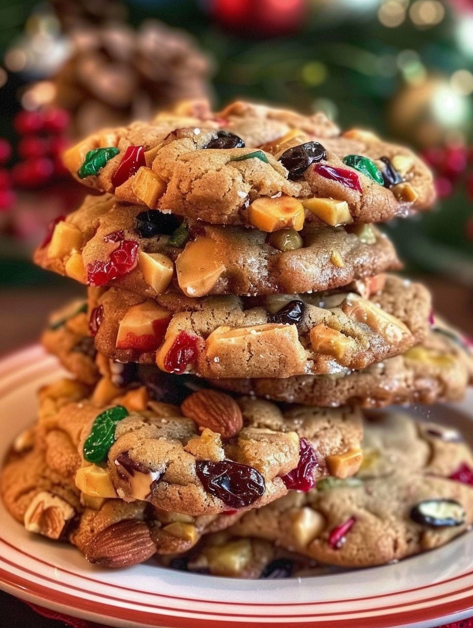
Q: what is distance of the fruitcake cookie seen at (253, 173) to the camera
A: About 12.0 in from the camera.
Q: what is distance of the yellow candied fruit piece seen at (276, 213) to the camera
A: About 11.7 in from the camera.
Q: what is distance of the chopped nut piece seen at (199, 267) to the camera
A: About 12.0 in from the camera.
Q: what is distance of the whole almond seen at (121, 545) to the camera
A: About 12.2 in from the camera.
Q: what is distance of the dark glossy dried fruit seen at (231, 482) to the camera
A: About 11.8 in from the camera.
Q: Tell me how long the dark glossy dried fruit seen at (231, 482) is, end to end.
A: I'd say 0.7 in.
